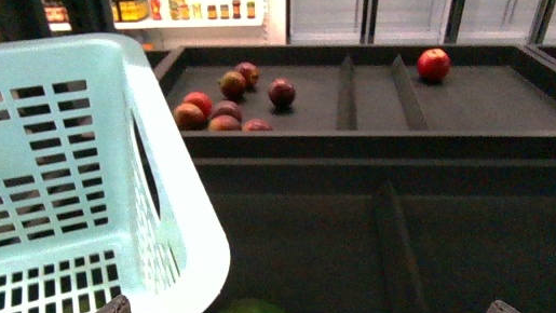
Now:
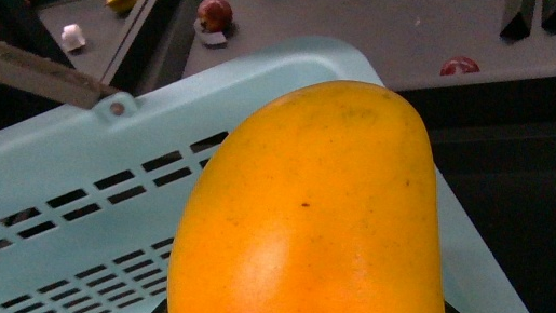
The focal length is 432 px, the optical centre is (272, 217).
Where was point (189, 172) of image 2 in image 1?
[7, 115]
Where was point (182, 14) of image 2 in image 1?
hidden
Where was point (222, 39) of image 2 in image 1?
hidden
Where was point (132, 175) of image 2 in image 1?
out of view
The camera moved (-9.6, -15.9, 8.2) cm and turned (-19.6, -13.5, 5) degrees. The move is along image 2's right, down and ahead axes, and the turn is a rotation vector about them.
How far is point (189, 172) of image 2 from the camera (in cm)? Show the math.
In image 1: (7, 115)
Lens distortion: small
Without the rotation = (7, 115) rotated by (19.6, 13.5, -5) degrees = (93, -17)
Parallax in y = -17 - 172 = -189 px
Pixels from centre = -17 - 217 = -234 px
Depth = (focal length × move down - pixels from centre × move ahead) / parallax = (432 × (-15.9) - (-234) × 8.2) / (-189) = (-6868.8 - (-1918.8)) / (-189) = -4950 / (-189) = 26.2 cm
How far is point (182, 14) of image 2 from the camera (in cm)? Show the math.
In image 1: hidden, so can't triangulate
Depth by eye ≈ 108.8 cm
